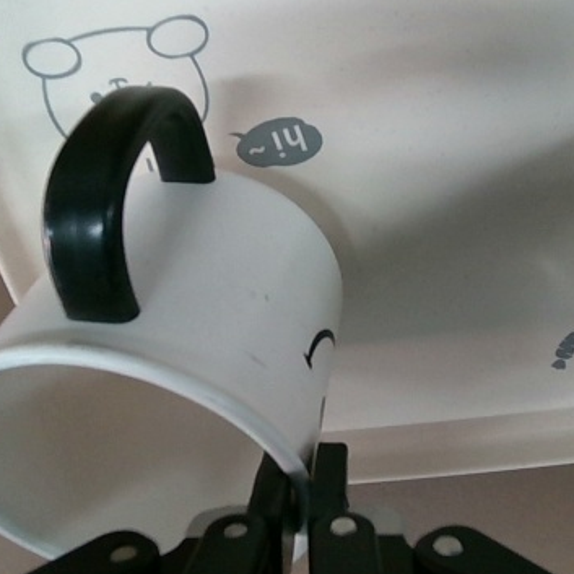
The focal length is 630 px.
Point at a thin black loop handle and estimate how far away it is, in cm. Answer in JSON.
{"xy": [111, 210], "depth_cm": 11.5}
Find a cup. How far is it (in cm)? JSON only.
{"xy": [171, 340], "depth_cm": 12.6}
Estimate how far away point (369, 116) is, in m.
0.201
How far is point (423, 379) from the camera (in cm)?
24.7
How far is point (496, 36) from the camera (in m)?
0.189
